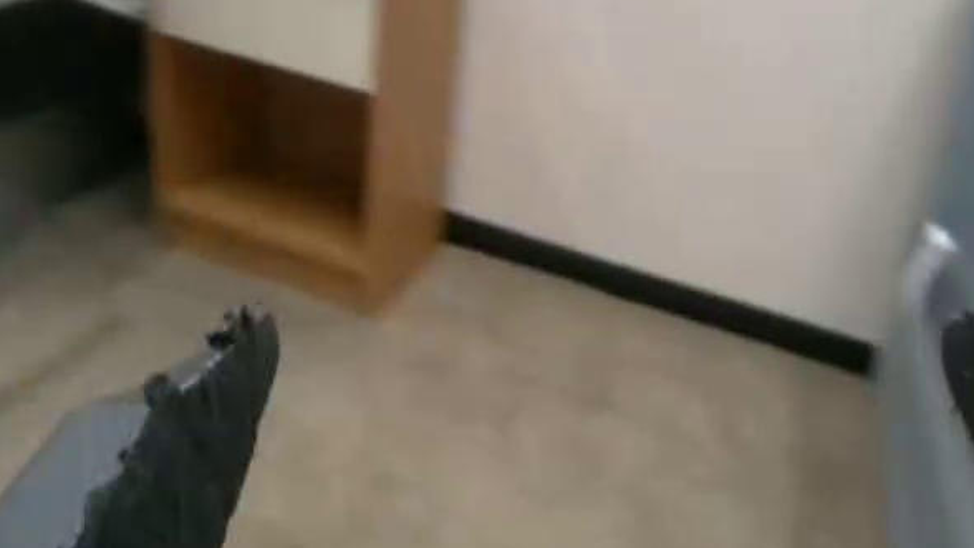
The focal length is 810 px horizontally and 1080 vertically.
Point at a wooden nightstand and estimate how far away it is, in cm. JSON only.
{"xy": [302, 32], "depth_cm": 118.6}
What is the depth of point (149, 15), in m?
1.245
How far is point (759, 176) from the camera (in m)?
1.402
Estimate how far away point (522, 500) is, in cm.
102.2
